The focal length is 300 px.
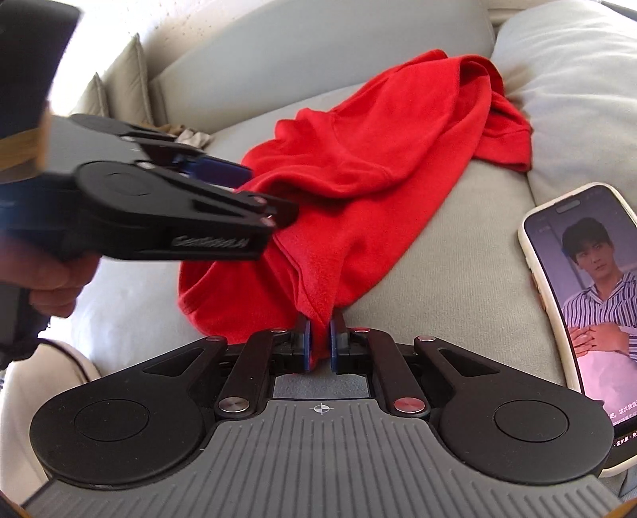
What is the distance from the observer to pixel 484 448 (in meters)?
0.041

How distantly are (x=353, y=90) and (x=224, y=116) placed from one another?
370 millimetres

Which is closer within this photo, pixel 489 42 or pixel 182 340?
pixel 182 340

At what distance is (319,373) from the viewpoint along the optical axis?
14.4cm

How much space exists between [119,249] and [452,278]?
16.0 centimetres

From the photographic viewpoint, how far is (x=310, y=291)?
132 mm

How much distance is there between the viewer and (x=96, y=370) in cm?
20.8

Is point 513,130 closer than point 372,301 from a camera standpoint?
No

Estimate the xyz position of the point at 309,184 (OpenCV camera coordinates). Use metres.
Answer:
(-0.011, -0.044, 0.189)

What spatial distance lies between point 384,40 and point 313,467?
1.920 feet

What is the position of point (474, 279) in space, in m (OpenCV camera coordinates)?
(0.084, 0.016, 0.153)

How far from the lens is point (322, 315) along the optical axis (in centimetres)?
12.3

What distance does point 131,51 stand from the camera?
610mm

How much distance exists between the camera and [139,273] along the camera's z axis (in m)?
0.293

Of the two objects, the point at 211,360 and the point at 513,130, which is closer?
the point at 211,360

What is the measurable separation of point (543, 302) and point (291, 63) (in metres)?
0.608

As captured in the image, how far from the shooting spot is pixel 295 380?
5.71 inches
